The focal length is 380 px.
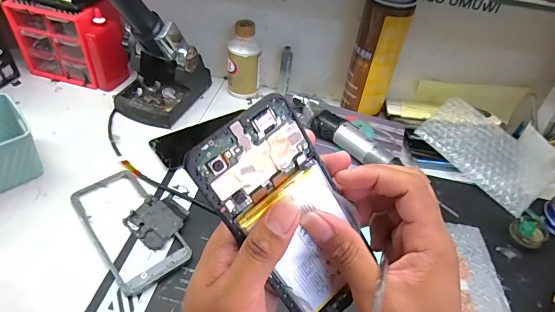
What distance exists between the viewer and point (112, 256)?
40.6 centimetres

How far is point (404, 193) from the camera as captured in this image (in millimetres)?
235

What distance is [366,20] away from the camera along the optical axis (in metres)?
0.50

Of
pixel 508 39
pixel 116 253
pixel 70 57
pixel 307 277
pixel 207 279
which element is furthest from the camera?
pixel 70 57

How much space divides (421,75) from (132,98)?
17.52 inches

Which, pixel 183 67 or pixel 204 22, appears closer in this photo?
pixel 183 67

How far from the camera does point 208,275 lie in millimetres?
220

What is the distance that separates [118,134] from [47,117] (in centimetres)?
11.7

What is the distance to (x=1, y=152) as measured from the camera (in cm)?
42.7

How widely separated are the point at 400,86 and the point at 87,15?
1.577ft

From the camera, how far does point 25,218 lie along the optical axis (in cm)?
45.6

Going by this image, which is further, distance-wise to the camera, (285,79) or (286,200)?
(285,79)

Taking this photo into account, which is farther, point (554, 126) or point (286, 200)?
point (554, 126)

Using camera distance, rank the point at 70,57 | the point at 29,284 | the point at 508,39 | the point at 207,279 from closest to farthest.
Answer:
the point at 207,279, the point at 29,284, the point at 508,39, the point at 70,57

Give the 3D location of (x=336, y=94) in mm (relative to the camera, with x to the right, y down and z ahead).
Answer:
(99, -104, 638)

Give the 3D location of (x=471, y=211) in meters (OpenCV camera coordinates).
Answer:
(0.249, 0.071, 0.483)

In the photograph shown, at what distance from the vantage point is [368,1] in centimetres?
49.1

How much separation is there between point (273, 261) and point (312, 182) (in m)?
0.06

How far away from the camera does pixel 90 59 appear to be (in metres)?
0.57

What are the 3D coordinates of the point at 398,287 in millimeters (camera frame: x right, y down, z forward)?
(71, 77, 222)

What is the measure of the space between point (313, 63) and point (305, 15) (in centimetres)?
8.0

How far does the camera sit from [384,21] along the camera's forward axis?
1.576 ft

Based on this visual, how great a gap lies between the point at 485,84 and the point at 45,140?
2.104ft
